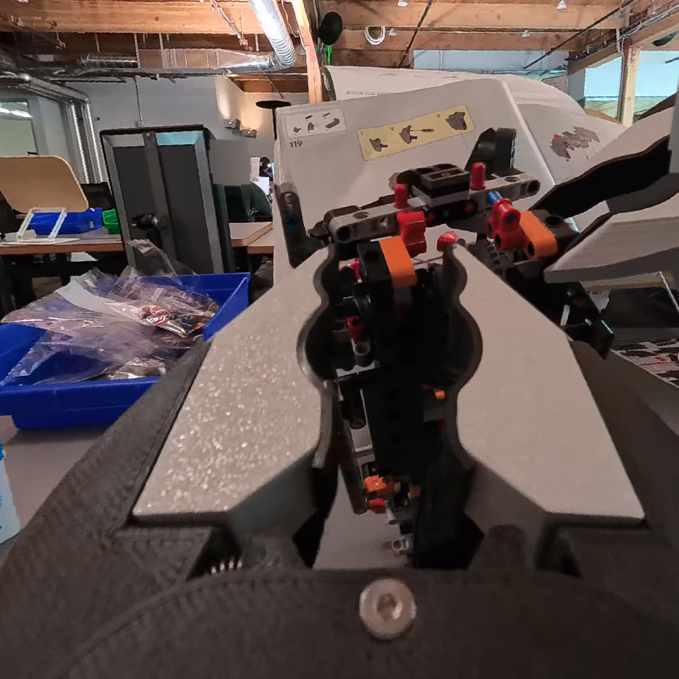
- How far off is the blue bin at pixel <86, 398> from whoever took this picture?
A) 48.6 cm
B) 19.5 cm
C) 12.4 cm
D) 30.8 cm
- A
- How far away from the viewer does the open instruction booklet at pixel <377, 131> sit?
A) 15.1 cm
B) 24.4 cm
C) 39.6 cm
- C
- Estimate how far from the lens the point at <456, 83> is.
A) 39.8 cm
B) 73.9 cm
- A
